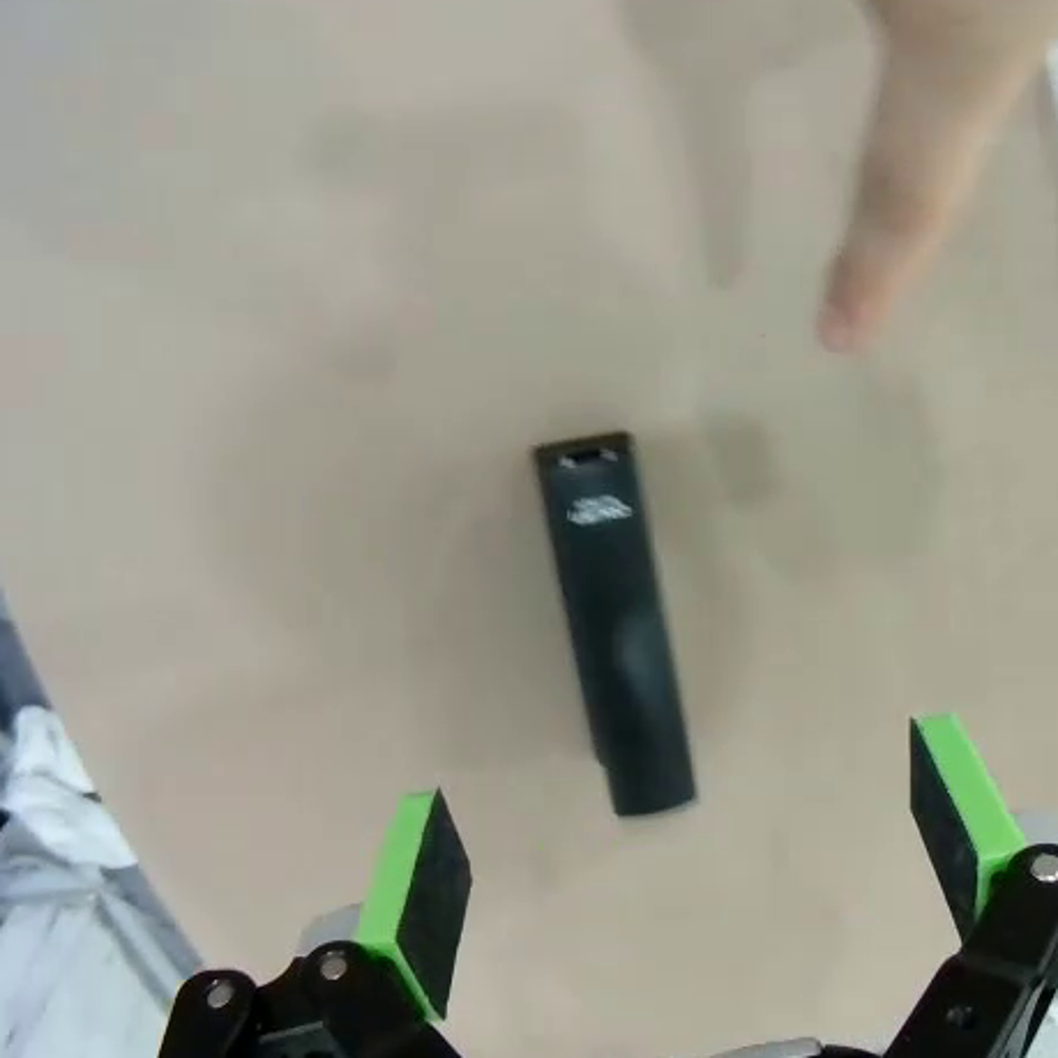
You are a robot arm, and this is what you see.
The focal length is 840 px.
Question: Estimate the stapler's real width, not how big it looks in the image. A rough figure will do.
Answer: roughly 29 millimetres

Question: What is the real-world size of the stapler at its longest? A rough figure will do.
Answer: roughly 119 millimetres

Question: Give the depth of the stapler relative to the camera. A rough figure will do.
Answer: roughly 244 millimetres

